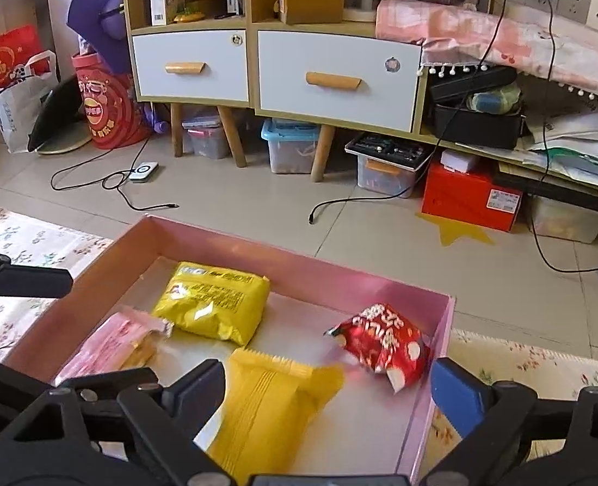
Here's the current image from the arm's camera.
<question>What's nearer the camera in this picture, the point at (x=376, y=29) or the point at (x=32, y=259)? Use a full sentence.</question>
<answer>Weighing the point at (x=376, y=29) against the point at (x=32, y=259) for camera distance, the nearer is the point at (x=32, y=259).</answer>
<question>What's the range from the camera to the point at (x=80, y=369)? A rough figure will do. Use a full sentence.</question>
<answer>Measured from the camera, the point at (x=80, y=369) is 22 cm away.</answer>
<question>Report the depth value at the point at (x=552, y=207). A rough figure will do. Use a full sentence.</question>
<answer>Seen from the camera, the point at (x=552, y=207) lies at a depth of 79 cm.</answer>
